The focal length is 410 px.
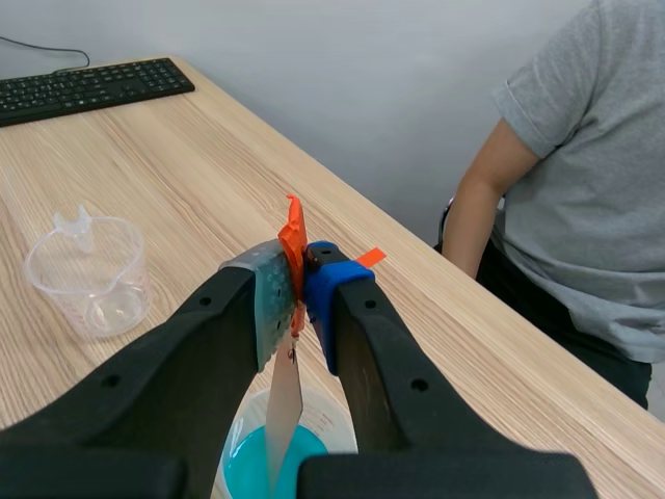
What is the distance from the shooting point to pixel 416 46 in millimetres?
826

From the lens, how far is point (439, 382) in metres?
0.067

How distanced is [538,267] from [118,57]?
925mm

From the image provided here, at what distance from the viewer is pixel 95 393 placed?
0.199 feet

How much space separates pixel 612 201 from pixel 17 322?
2.566ft

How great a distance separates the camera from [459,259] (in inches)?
28.25

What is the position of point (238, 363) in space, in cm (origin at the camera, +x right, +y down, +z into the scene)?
(-2.4, 2.8, 9.7)

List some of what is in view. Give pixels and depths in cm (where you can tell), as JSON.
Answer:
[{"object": "empty beaker", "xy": [91, 276]}, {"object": "blue beaker", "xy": [264, 464]}, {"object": "plate", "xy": [282, 411]}, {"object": "keyboard", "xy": [94, 87], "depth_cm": 68.0}]

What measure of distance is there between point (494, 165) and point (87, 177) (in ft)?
2.100

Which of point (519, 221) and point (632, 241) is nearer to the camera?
point (632, 241)

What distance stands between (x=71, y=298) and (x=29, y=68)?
2.645 ft

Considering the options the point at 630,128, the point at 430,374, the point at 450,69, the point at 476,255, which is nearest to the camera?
the point at 430,374

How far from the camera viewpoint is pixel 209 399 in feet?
0.278

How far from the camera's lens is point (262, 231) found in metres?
0.527

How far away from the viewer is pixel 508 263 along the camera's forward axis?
74.1cm

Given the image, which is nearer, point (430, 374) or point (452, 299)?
point (430, 374)

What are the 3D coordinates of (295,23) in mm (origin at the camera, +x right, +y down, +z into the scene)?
(-85, -443, 798)

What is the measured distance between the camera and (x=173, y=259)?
1.550 feet
